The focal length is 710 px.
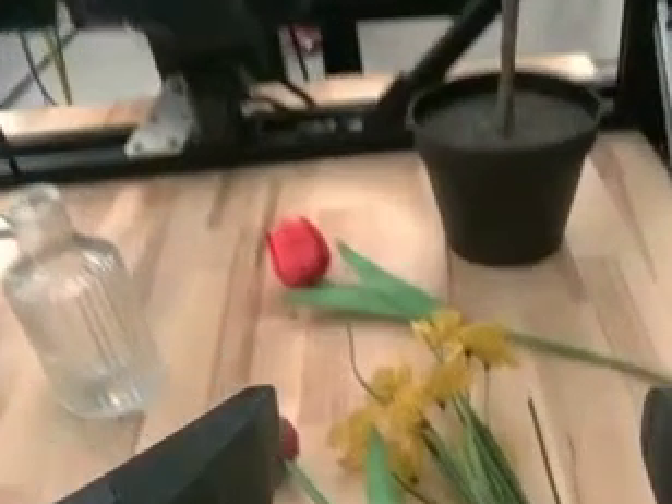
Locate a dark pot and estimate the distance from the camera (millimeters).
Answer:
[507, 169], 413 millimeters

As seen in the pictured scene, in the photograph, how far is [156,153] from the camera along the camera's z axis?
63.3 centimetres

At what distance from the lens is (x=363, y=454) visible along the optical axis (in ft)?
1.144

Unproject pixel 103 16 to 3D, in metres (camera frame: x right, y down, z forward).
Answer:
(-0.108, -0.110, 0.348)

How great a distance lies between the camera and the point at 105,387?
15.62 inches

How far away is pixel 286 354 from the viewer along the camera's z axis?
1.413ft

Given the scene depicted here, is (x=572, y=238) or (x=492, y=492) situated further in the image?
(x=572, y=238)

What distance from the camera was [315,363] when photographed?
0.422 metres

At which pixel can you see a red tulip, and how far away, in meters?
[297,252], 0.467 meters

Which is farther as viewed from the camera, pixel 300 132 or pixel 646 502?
pixel 300 132

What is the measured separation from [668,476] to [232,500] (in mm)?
59

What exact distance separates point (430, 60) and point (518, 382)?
30.0 cm

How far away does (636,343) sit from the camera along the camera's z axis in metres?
0.395

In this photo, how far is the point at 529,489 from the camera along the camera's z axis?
12.91 inches

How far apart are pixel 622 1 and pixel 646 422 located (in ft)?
1.762

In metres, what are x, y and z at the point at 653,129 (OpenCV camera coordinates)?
(0.267, -0.103, 0.578)

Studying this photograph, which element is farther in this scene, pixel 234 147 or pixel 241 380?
pixel 234 147

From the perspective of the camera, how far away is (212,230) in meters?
0.557

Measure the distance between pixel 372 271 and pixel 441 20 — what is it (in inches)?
19.55
